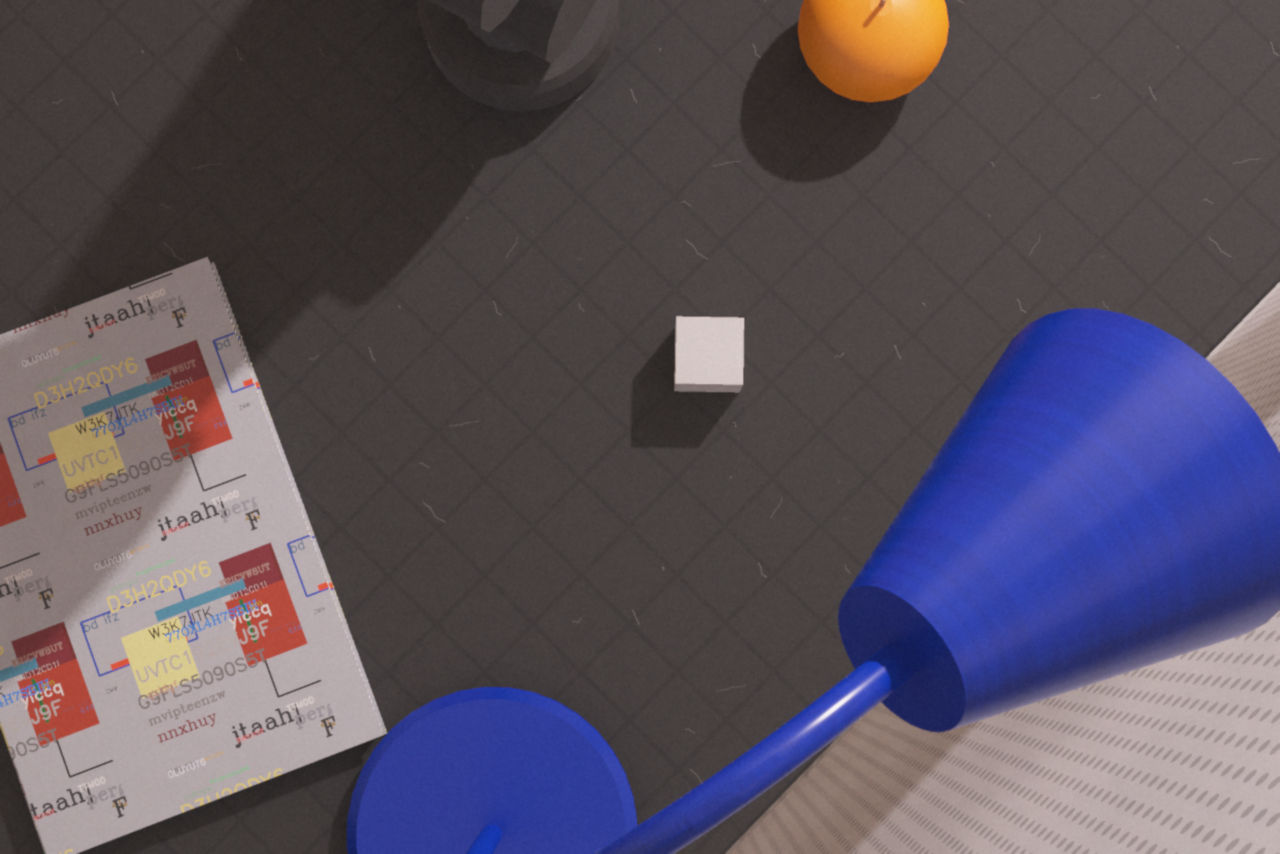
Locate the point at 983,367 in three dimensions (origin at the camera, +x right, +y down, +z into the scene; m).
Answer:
(0.160, -0.028, 0.912)

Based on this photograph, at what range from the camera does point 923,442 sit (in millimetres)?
908

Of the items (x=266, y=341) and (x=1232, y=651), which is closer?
(x=1232, y=651)

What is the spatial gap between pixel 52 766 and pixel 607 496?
0.278 metres

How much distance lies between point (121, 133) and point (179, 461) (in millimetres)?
161

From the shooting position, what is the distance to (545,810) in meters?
0.874

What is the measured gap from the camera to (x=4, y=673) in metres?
0.884

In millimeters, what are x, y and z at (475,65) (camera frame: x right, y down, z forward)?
(-75, -165, 890)

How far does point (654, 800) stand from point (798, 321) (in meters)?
0.231

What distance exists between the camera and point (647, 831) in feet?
1.408

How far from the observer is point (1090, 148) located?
92.2cm

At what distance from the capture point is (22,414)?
895 millimetres

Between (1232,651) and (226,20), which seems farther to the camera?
(226,20)

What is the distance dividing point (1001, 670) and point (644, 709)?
1.522ft

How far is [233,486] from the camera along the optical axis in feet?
2.926

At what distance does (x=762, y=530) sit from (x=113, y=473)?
0.299 meters

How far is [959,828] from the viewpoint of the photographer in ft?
3.300

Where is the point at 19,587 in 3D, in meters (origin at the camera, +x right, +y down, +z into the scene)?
(-0.282, 0.073, 0.887)

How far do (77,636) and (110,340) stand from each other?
136mm

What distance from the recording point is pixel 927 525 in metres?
0.457
